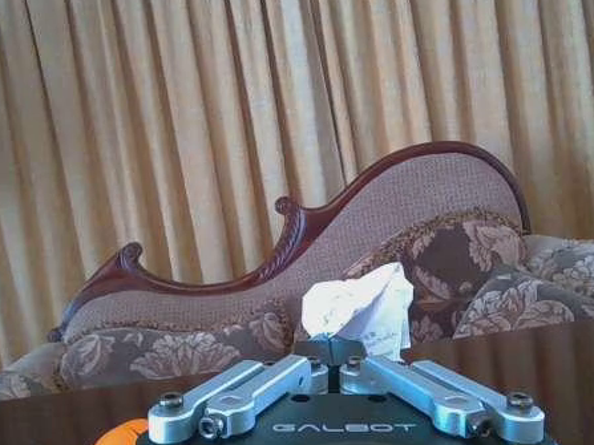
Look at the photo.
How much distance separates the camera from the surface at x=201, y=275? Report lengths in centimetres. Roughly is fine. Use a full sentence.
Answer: The surface at x=201, y=275 sits 238 cm from the camera.
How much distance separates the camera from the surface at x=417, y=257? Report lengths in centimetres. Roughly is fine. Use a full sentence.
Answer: The surface at x=417, y=257 sits 150 cm from the camera.
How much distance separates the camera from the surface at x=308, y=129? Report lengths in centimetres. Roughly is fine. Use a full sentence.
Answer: The surface at x=308, y=129 sits 224 cm from the camera.
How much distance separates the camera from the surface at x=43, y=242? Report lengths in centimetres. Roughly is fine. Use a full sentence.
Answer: The surface at x=43, y=242 sits 239 cm from the camera.
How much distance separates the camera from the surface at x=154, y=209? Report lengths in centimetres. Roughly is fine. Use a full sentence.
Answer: The surface at x=154, y=209 sits 236 cm from the camera.
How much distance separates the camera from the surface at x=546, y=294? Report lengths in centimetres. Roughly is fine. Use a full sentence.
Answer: The surface at x=546, y=294 sits 108 cm from the camera.
